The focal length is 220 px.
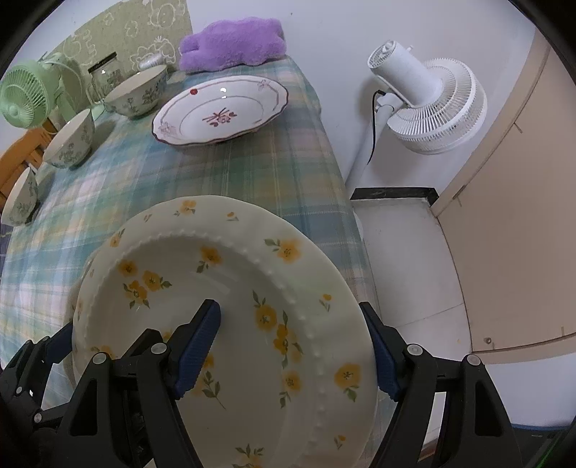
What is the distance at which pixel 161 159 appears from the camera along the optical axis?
0.752 feet

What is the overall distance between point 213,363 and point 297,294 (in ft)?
0.235

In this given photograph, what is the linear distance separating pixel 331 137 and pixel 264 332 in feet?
2.385

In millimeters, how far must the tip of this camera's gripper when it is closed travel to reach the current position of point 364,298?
70

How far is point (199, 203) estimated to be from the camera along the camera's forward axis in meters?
0.120

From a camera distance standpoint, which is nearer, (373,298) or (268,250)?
(268,250)

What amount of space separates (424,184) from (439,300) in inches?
23.44

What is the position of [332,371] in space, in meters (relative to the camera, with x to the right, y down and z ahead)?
(0.019, 0.051, 0.079)

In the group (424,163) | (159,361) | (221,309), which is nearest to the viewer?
(159,361)

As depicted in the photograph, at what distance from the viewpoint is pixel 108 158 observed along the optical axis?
0.242 meters

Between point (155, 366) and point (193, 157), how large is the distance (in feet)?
0.758

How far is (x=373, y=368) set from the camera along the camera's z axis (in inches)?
3.03

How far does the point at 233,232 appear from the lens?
0.110 metres

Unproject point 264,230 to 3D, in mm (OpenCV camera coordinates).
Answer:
(-11, -8, 108)

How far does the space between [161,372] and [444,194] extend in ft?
4.178

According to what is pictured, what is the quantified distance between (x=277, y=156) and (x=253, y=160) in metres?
0.026

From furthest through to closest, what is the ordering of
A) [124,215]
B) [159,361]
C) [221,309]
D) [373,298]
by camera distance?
1. [124,215]
2. [373,298]
3. [221,309]
4. [159,361]

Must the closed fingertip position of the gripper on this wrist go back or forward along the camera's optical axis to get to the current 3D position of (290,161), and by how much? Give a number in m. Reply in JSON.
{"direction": "forward", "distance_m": 0.090}

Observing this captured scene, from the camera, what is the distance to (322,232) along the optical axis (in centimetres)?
18.6

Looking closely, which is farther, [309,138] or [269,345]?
[309,138]

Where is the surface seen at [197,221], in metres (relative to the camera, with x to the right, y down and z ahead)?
(-0.050, -0.014, 0.116)

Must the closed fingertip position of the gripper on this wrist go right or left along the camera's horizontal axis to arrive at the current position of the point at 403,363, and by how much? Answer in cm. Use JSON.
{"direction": "right", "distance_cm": 4.3}

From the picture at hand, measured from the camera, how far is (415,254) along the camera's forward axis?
37.69 inches

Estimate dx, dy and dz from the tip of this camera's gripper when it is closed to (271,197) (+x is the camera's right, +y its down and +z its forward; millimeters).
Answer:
(-15, -81, 71)

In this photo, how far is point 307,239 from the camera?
104 millimetres

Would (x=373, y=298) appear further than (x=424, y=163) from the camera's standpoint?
No

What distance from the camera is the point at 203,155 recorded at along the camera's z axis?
8.96 inches
